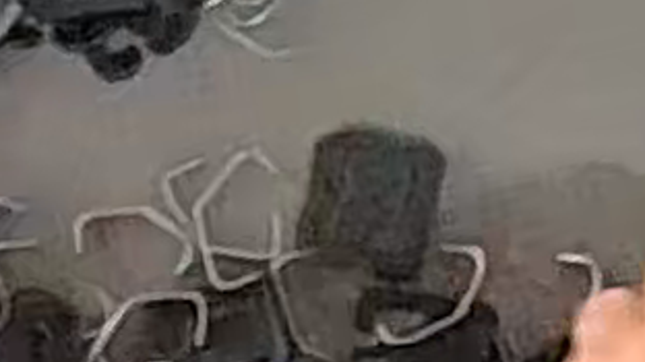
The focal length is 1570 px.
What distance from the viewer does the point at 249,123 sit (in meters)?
0.438

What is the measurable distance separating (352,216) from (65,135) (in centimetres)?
8.3

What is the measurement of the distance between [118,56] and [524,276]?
0.415ft

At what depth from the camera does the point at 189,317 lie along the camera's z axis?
1.411ft

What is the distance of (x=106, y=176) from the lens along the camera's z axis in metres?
0.436

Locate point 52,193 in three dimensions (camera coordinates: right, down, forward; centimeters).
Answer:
(-7.5, 0.3, 43.6)

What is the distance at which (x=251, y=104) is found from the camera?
439mm

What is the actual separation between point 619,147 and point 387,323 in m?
0.079

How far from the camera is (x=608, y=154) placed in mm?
436

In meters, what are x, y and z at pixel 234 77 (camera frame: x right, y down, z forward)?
(-0.024, -0.029, 0.440)

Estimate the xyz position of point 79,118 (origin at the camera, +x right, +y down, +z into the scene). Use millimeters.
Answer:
(-68, -17, 438)

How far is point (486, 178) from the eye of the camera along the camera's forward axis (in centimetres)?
43.6

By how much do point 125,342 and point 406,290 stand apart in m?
0.078

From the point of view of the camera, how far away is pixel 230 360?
0.427 meters

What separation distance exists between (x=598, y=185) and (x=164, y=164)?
0.387 ft

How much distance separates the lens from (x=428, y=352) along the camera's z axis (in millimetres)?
427

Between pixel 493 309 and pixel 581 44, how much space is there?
76mm

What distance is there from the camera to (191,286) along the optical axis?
43.2 cm
